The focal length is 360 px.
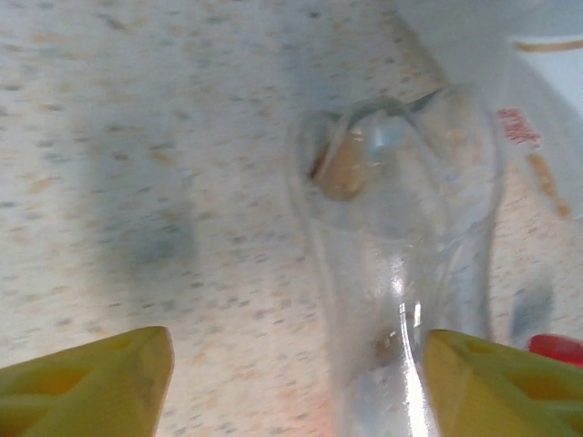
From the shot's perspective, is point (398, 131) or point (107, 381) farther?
point (398, 131)

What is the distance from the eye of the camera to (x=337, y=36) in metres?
0.129

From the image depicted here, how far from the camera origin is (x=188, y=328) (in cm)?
12.1

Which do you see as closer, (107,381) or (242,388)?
(107,381)

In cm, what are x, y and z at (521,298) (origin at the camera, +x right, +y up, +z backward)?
(13.6, -4.8, -20.8)

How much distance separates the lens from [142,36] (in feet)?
0.335

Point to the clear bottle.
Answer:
(402, 274)

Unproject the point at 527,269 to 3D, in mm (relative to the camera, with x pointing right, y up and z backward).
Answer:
(139, -31, -206)

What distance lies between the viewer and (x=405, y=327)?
6.61 inches

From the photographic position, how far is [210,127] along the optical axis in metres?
0.114

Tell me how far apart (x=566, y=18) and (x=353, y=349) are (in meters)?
0.136

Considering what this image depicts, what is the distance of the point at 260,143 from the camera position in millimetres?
123

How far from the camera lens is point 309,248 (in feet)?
0.452

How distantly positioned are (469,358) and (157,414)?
74 millimetres

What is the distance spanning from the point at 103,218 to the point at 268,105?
0.210 feet

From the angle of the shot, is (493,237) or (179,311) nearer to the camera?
(179,311)

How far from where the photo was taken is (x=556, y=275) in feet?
0.725

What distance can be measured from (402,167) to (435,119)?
0.085ft
